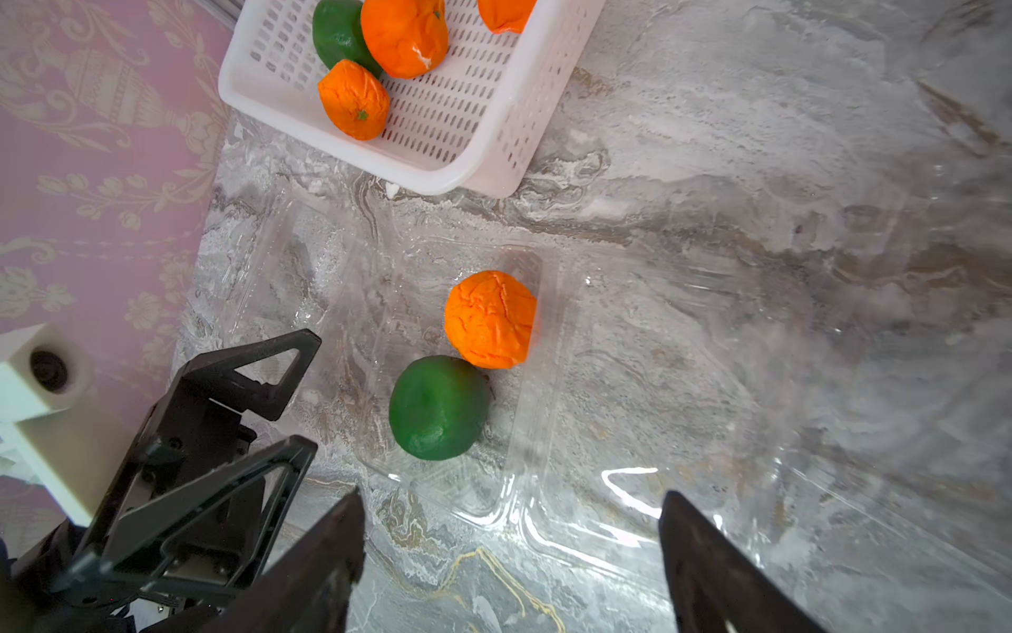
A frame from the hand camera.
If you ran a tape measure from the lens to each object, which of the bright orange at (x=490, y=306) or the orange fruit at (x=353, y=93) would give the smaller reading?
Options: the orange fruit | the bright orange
the bright orange
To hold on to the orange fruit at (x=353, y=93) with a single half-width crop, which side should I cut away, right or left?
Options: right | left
right
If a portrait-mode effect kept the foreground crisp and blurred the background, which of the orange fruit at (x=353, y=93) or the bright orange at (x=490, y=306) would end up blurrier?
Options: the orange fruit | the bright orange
the orange fruit
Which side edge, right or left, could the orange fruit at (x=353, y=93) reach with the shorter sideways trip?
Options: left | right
left
